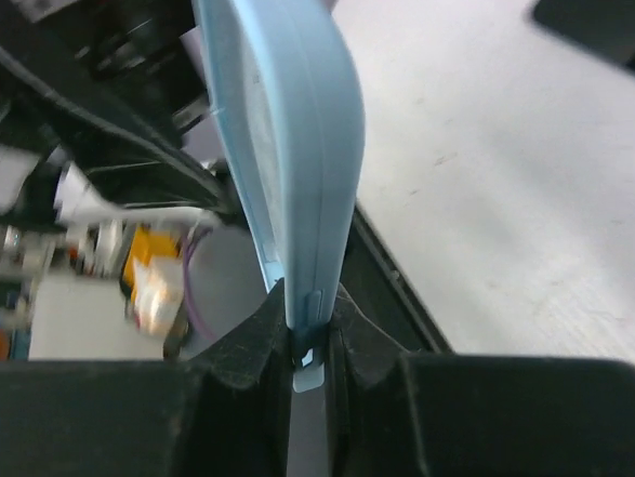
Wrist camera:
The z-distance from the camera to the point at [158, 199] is 20.7 cm.
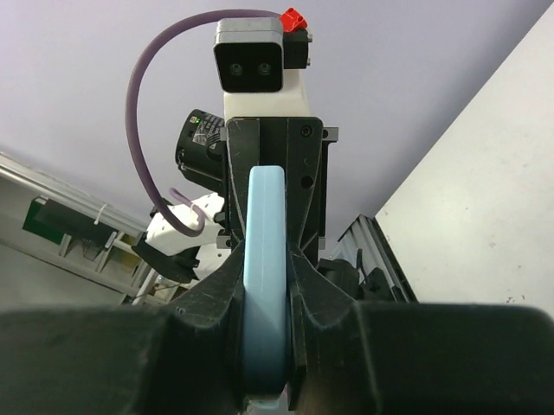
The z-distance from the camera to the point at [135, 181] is 76.9 cm.
